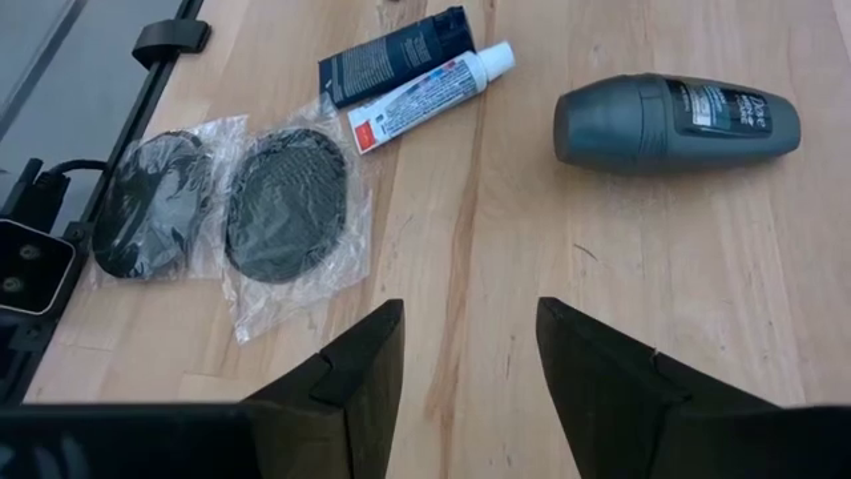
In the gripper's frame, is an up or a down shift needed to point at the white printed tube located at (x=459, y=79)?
up
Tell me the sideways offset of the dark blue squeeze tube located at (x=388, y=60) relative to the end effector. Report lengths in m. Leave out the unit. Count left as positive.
0.036
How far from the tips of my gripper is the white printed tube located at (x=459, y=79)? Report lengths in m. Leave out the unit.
0.171
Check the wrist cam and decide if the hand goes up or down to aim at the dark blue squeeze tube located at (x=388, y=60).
up
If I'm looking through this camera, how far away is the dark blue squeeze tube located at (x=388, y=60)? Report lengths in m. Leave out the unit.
0.255
